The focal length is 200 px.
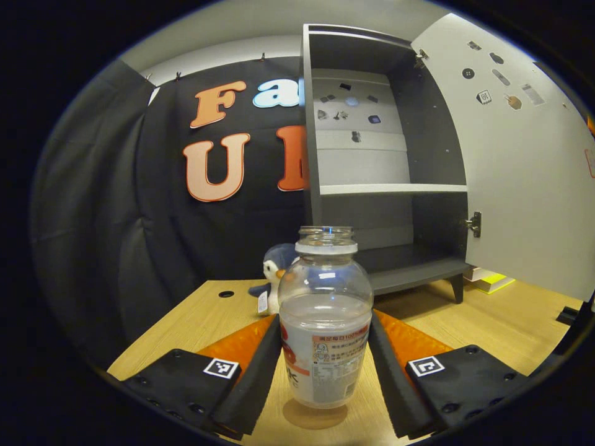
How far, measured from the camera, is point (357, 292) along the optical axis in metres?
0.105

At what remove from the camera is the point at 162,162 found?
76.7 cm

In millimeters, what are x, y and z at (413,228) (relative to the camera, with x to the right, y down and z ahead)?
(372, 21, 563)

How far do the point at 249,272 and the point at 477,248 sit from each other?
2.639 ft

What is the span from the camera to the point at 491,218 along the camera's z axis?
24.3 centimetres

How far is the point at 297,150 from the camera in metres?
0.751

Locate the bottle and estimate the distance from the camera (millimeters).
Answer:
[325,316], 98 millimeters

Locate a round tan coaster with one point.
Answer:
[315, 415]

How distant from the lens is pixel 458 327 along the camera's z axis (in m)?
0.253

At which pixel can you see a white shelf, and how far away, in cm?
(392, 188), 29.9 cm

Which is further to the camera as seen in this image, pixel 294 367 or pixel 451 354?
pixel 294 367

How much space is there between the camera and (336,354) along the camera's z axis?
3.68 inches

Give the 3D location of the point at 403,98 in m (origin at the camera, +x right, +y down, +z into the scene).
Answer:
(0.360, -0.522, 0.506)

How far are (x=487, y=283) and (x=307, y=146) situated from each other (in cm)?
59.0

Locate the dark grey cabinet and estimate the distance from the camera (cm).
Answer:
(374,154), 58.0 cm

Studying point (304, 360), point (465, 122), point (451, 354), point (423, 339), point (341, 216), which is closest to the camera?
point (451, 354)

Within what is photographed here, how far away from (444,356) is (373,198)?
0.555m

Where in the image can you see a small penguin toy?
(272, 279)

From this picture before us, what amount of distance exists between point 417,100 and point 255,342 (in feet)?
2.449

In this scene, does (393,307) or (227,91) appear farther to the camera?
(227,91)

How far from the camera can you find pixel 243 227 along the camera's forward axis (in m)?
0.791

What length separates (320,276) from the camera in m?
0.108
